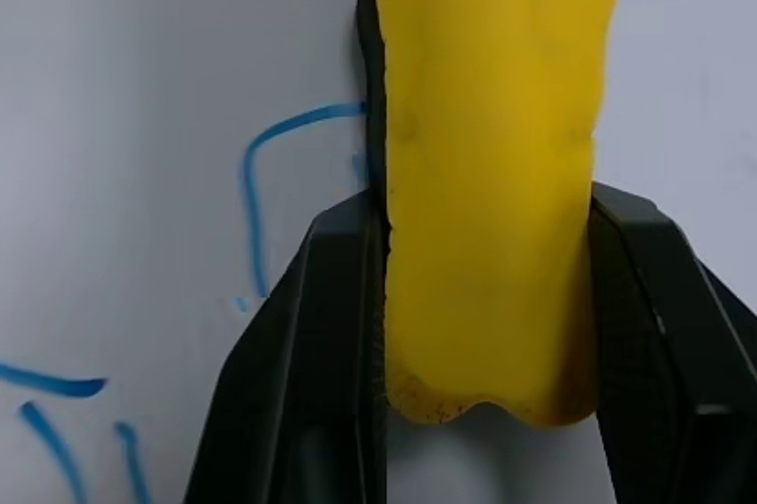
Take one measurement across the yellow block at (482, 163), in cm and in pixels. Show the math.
Physical size ≈ 2.6 cm
Opposite edges: (388, 161), (592, 167)
Size in pixels = √((592 − 388)² + (167 − 161)²) = 204 px
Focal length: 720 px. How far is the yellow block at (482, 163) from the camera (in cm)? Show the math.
Depth = focal length × physical size / size in pixels = 720 × 2.6 / 204 = 9.2 cm
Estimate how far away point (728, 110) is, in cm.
11.8
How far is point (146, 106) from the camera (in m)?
0.108
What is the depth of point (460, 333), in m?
0.086
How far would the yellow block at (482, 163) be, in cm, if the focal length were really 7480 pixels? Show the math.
Depth = focal length × physical size / size in pixels = 7480 × 2.6 / 204 = 95.3 cm
